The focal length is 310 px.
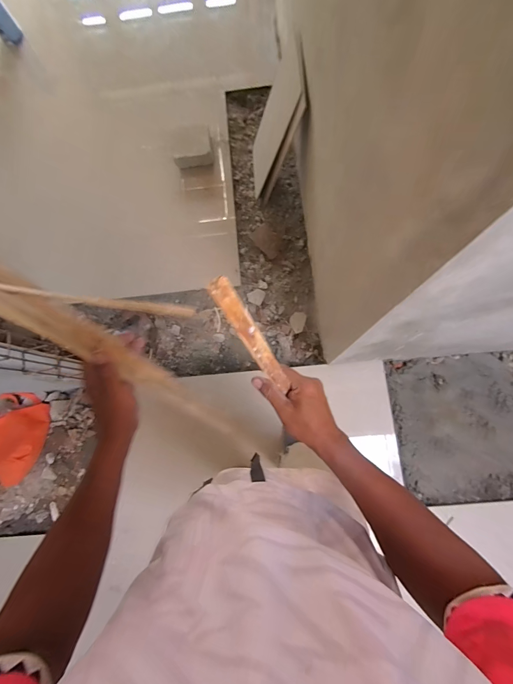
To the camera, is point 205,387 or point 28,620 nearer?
point 28,620

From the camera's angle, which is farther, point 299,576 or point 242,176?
point 242,176

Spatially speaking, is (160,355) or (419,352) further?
(160,355)

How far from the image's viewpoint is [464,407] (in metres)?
1.309

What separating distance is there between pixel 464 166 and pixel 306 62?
1102 mm

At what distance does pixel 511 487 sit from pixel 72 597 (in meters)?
1.535

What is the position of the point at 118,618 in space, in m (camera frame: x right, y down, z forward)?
(-0.127, 0.255, 0.289)

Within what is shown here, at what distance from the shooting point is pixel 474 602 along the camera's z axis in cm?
28.0

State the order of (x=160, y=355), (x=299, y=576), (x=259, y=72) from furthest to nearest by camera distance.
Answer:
1. (x=259, y=72)
2. (x=160, y=355)
3. (x=299, y=576)

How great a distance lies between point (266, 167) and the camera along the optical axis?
67.05 inches

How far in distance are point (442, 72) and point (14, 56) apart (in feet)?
8.804

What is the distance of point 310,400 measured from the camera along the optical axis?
416mm

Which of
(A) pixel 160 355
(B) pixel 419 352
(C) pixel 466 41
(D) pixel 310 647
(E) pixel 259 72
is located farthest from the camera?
(E) pixel 259 72

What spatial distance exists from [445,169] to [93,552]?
0.630m

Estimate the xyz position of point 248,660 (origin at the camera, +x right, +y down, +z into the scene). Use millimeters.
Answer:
(-5, 192, 189)

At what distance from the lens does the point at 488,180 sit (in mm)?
311

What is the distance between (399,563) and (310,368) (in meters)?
1.056

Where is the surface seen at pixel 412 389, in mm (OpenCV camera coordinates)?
(671, 203, 1348)

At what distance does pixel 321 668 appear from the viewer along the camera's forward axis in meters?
0.186

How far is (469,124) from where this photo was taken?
328 millimetres

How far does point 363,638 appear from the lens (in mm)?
203

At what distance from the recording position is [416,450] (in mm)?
1300

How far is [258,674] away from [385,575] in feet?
0.816
